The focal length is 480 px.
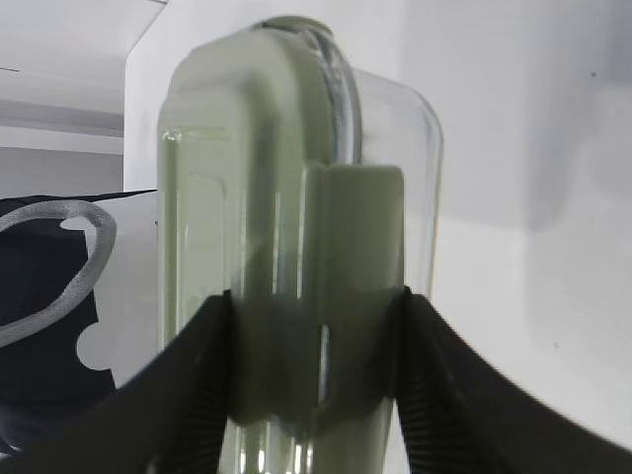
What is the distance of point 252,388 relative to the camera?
105 millimetres

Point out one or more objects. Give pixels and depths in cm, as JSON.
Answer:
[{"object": "sage-lidded lunch box", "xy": [285, 197], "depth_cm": 9.7}]

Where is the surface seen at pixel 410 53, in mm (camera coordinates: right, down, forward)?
(54, -97, 286)

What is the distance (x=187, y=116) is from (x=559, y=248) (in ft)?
0.539

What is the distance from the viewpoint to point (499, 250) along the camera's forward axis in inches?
9.22

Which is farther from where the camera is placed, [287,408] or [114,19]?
[114,19]

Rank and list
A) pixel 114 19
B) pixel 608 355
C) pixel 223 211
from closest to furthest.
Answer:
1. pixel 223 211
2. pixel 608 355
3. pixel 114 19

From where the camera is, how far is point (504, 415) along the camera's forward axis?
0.225 ft

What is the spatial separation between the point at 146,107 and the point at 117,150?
1.901ft

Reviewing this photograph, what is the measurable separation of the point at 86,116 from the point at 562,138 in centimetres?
121.0

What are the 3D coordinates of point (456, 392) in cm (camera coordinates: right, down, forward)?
(2.1, 2.7, 7.5)

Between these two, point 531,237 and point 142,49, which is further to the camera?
point 142,49

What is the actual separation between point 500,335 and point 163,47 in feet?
2.061

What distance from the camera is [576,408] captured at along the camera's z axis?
203 millimetres

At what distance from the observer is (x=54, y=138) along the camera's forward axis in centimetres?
121.7

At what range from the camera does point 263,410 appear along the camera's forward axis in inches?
4.06

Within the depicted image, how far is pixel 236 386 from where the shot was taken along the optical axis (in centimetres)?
10.5

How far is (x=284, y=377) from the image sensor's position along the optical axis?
0.099m
